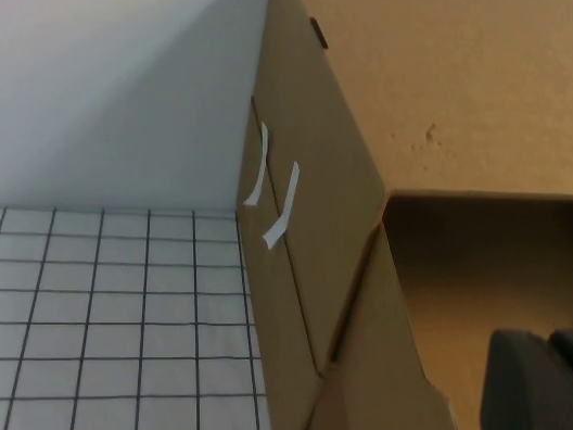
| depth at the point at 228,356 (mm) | 589 |
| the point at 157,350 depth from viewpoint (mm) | 588 |
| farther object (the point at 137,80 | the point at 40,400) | point at 137,80 |
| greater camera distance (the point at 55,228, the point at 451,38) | point at 55,228 |
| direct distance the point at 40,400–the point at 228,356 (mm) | 157 |
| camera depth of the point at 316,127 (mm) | 462 |
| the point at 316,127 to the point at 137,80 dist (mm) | 270 |
